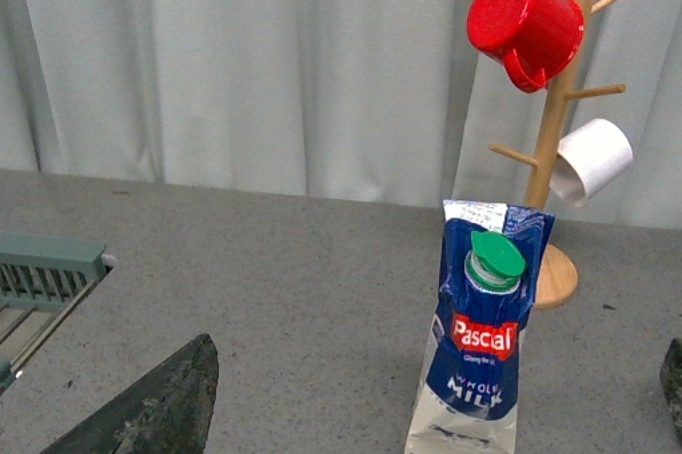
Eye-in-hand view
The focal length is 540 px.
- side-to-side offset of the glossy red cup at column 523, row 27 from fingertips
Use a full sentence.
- The off-center distance of the glossy red cup at column 523, row 27 from the gripper centerline is 0.093 m to the right.
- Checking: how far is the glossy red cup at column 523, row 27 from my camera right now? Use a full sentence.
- From the viewpoint of this photo, the glossy red cup at column 523, row 27 is 0.396 m away.
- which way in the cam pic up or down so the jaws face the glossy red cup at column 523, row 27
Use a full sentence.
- For pointing at the glossy red cup at column 523, row 27, the required shift in the wrist image is up.
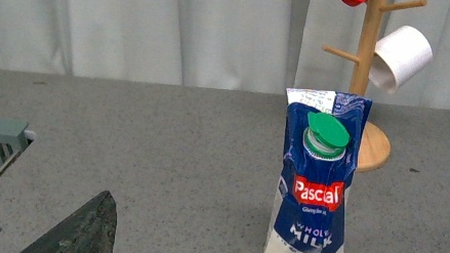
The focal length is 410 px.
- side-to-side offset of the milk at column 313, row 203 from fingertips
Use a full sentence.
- The off-center distance of the milk at column 313, row 203 from the gripper centerline is 0.037 m to the right.
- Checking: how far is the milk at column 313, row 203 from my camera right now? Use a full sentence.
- From the viewpoint of this photo, the milk at column 313, row 203 is 0.282 m away.
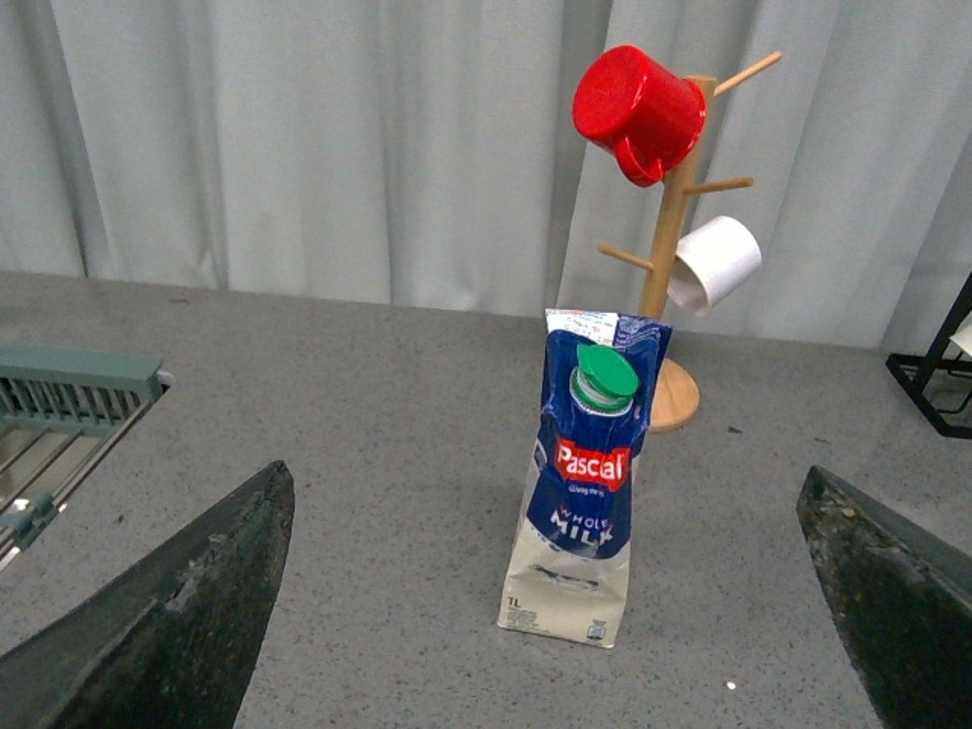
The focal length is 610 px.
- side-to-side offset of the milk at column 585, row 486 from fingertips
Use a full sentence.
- The off-center distance of the milk at column 585, row 486 from the gripper centerline is 0.037 m to the right.
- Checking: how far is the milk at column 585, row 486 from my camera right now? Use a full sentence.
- From the viewpoint of this photo, the milk at column 585, row 486 is 0.283 m away.
